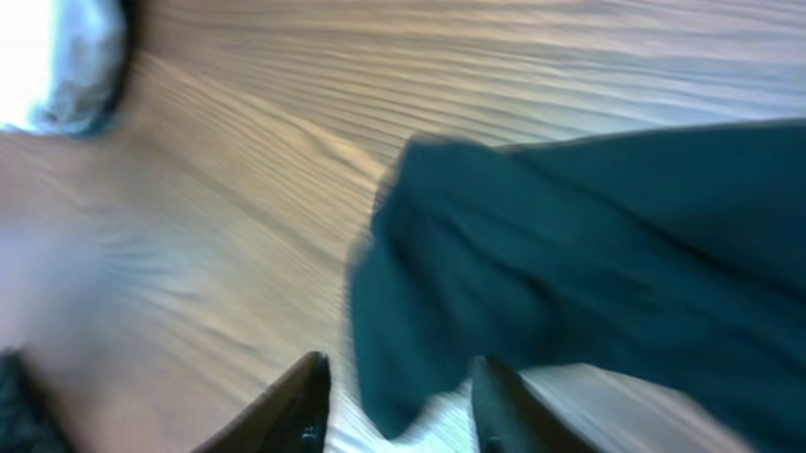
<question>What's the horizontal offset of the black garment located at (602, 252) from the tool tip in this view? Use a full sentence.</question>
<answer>The horizontal offset in the image from the tool tip to the black garment located at (602, 252) is 0.096 m right.</answer>
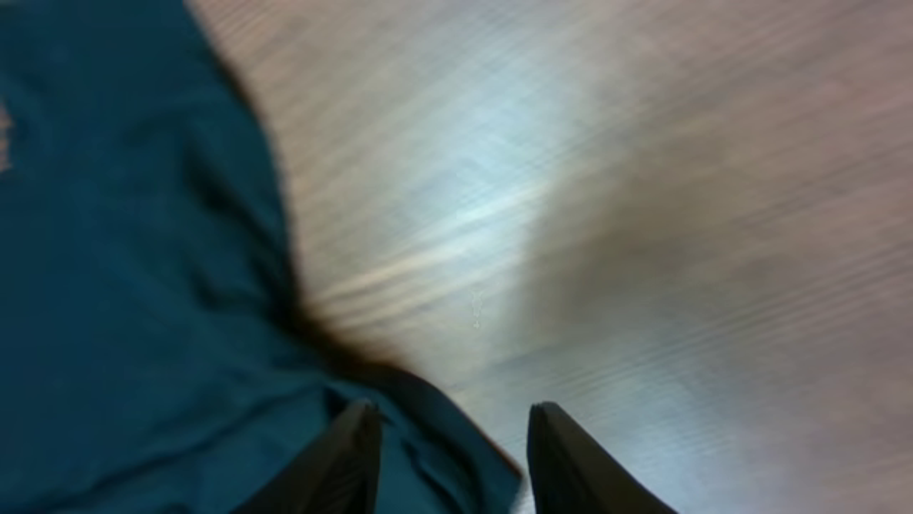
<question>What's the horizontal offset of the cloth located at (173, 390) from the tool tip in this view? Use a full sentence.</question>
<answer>The horizontal offset in the image from the tool tip to the cloth located at (173, 390) is 0.167 m left.</answer>
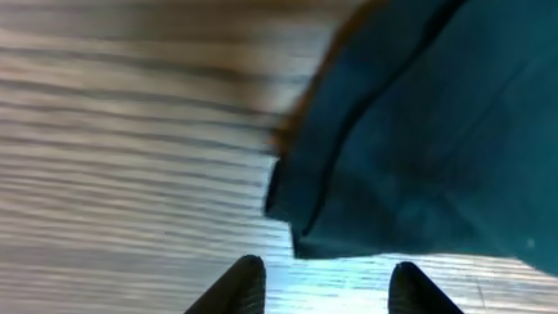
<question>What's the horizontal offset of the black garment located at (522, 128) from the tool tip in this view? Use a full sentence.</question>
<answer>The horizontal offset in the image from the tool tip to the black garment located at (522, 128) is 0.052 m right.</answer>
